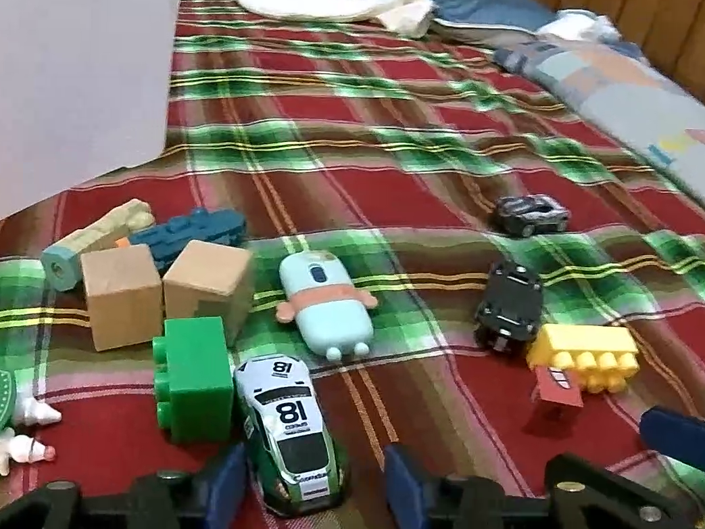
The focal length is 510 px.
Input: Which direction, right or left, gets the green block located at [192, 377] over to the black toy car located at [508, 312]?
Output: right
Input: Please say whether the yellow brick located at [602, 355] appears left or right of the green block located at [192, 377] in the photo.
Output: right
Input: Would getting the green block located at [192, 377] to the black toy car involve moving it closer to the camera or farther from the camera?
Output: farther
